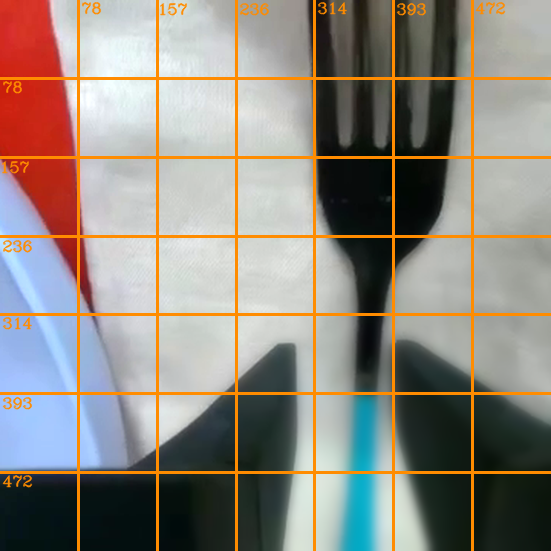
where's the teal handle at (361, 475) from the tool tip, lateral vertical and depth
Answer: right 1 centimetre, down 3 centimetres and forward 0 centimetres
